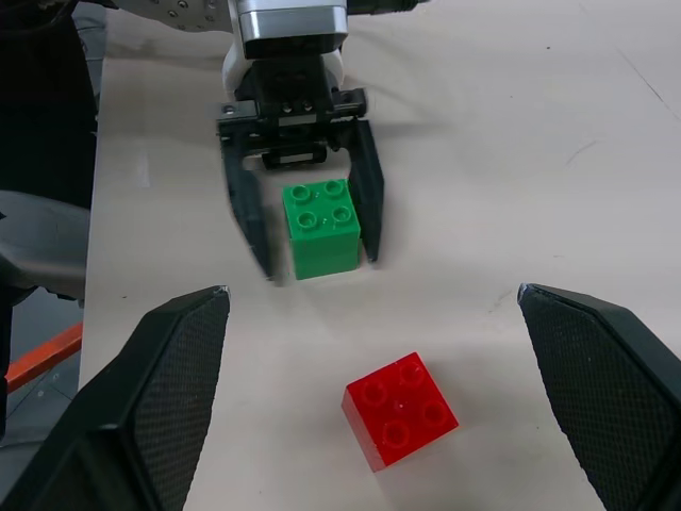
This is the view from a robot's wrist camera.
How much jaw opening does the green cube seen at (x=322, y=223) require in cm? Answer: 3.1 centimetres
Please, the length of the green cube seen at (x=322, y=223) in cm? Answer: 4.4 centimetres
